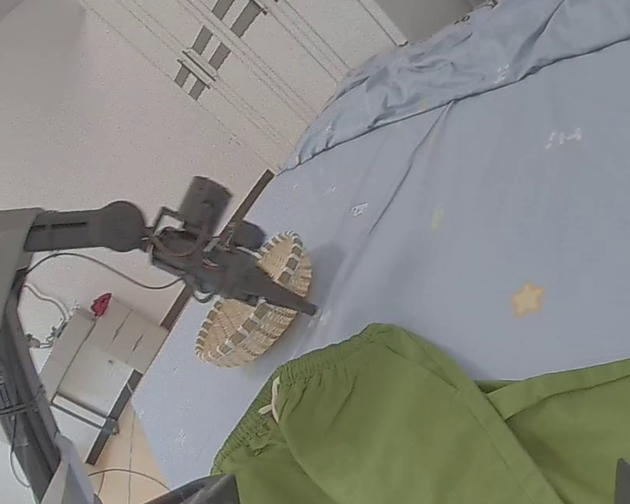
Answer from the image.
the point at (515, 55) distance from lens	621 millimetres
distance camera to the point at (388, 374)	387 millimetres
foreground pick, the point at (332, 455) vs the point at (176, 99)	The point at (332, 455)
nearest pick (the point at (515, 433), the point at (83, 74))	The point at (515, 433)
